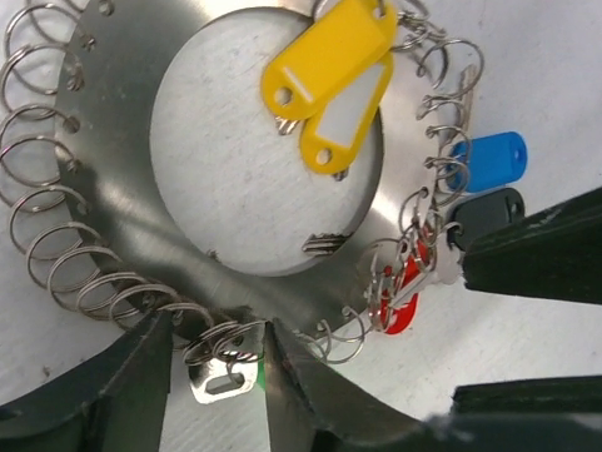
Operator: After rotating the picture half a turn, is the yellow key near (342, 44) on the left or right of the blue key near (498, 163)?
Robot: right
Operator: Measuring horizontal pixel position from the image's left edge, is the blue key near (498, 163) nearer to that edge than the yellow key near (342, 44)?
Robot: no
